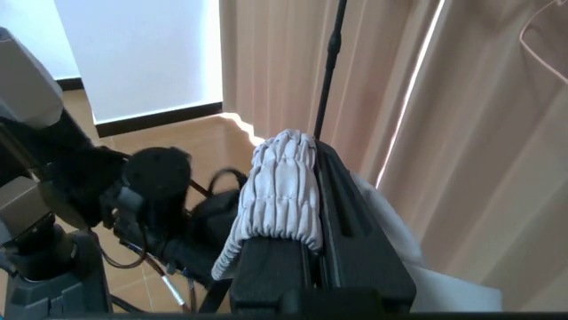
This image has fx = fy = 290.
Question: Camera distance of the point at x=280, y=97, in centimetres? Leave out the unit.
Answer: 125.9

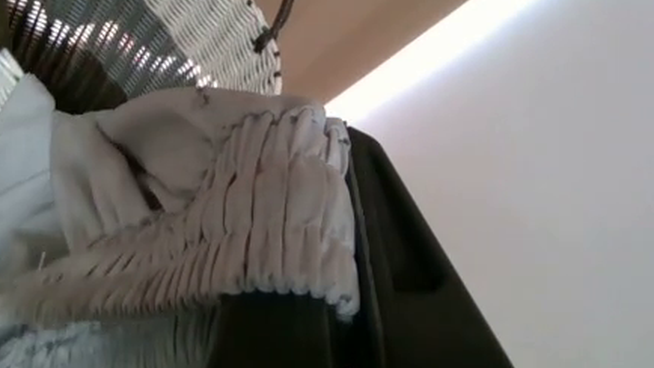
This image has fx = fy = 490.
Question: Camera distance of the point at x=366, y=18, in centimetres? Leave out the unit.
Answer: 98.0

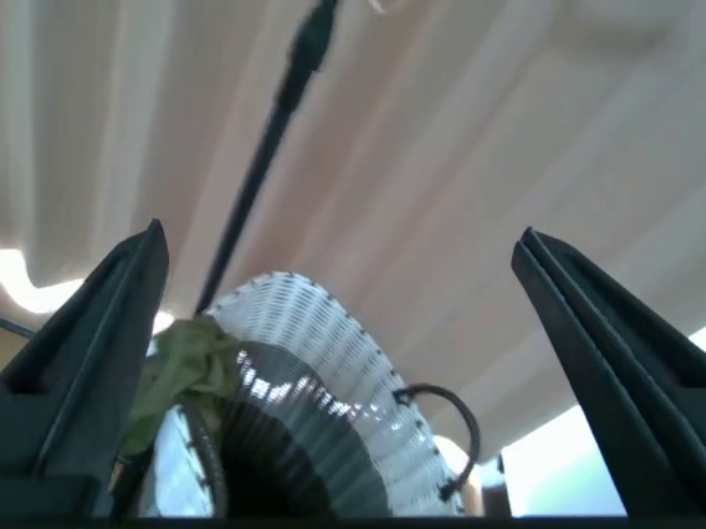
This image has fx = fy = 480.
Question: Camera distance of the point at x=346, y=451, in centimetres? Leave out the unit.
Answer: 74.0

